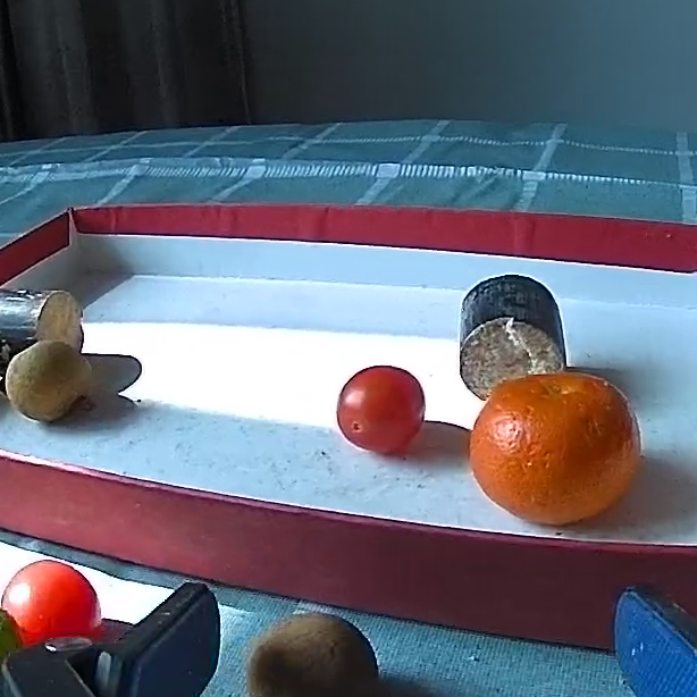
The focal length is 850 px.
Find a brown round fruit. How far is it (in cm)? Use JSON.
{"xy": [311, 671], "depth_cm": 16.1}
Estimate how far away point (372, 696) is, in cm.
16.7
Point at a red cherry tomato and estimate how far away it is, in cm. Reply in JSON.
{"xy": [380, 404], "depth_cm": 24.8}
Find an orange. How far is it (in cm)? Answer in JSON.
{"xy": [556, 445], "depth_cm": 20.7}
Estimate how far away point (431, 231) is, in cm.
34.7
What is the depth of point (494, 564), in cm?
17.4
